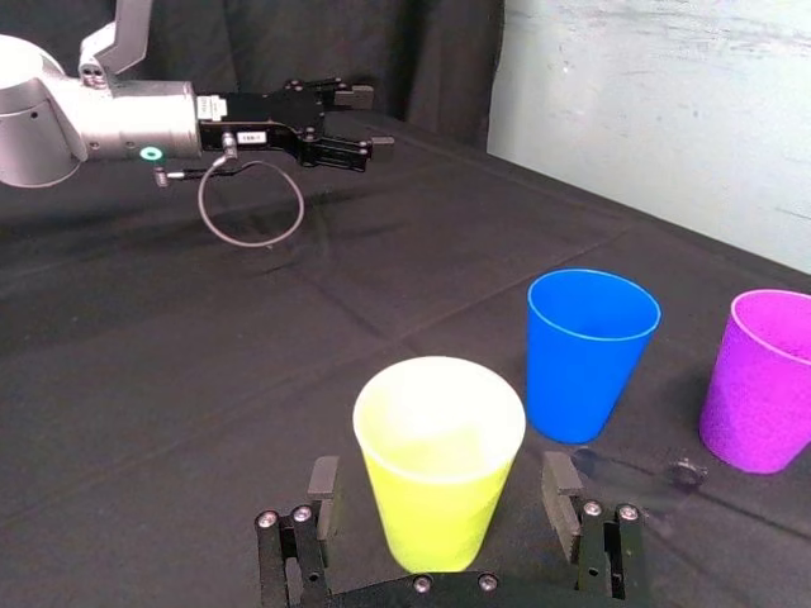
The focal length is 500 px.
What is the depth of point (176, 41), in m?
0.737
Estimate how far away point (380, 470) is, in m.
0.171
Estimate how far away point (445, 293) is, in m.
0.404
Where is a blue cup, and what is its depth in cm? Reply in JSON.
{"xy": [592, 319], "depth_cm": 28.4}
